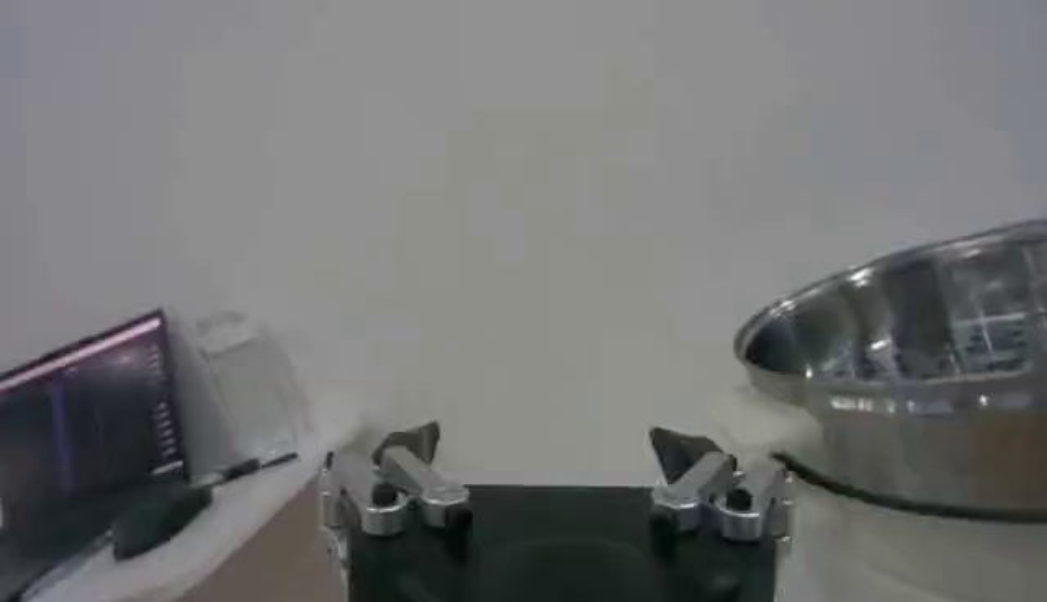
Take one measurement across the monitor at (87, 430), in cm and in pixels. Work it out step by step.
True span ~ 23.4 cm
Edge pixels: (65, 348), (104, 493)
Span in the image = sqrt((104 - 65)**2 + (493 - 348)**2) = 150 px
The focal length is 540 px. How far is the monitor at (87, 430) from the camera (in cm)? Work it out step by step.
Distance from the camera = focal length * true span / span in the image = 540 * 23.4 / 150 = 84.2 cm
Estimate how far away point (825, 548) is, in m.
0.35
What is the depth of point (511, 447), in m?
0.75
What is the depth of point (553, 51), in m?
0.67
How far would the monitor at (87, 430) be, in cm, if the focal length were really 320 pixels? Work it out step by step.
Distance from the camera = focal length * true span / span in the image = 320 * 23.4 / 150 = 49.9 cm
